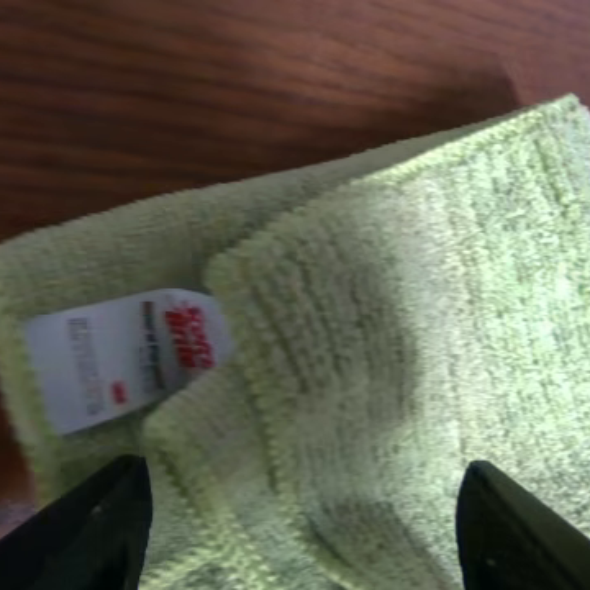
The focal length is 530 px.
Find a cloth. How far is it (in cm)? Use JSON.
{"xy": [415, 264], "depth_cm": 11.2}
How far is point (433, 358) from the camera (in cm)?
11.6
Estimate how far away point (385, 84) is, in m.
0.155
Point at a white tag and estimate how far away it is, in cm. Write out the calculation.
Pixel: (123, 349)
Edge pixels: (38, 379), (223, 322)
Size in pixels = √((223 - 38)² + (379 - 322)²) = 194 px
Real size ≈ 3.2 cm
Distance = focal length × real size / size in pixels = 530 × 3.2 / 194 = 8.7 cm
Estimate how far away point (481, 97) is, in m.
0.176
